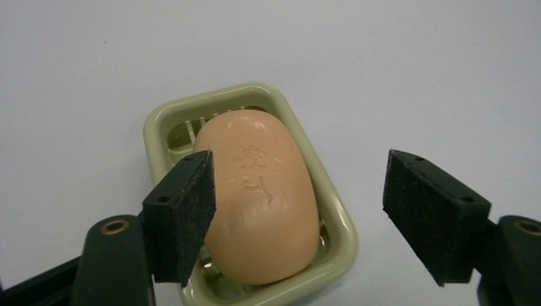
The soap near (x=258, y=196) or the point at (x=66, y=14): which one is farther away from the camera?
the point at (x=66, y=14)
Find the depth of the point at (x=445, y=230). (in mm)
68 millimetres
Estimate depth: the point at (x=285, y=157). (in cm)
13.7 centimetres
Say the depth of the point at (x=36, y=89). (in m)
0.200 metres
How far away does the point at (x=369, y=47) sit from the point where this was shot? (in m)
0.251 metres
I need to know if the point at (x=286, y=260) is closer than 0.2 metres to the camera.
yes
